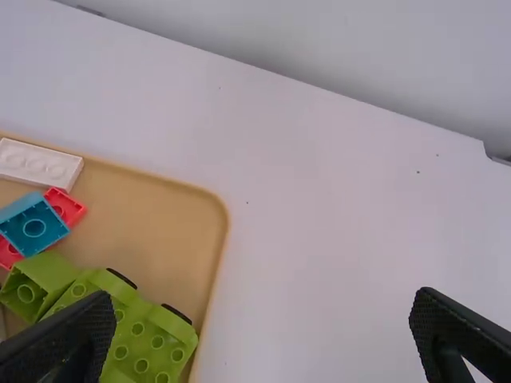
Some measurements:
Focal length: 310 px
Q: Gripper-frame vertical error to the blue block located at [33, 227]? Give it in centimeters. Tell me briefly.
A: Move the gripper 4.2 cm down.
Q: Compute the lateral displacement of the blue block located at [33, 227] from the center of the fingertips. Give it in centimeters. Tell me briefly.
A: It's 15.9 cm to the left.
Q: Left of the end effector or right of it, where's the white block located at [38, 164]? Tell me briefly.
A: Going by the photo, left.
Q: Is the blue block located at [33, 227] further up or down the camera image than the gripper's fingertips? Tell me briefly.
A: In the camera image, the blue block located at [33, 227] appears further up.
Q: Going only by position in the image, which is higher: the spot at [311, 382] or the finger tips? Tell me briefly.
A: In the image, the finger tips appear higher than the spot at [311, 382].
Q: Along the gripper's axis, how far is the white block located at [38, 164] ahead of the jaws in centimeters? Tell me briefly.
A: Approx. 16.9 cm.
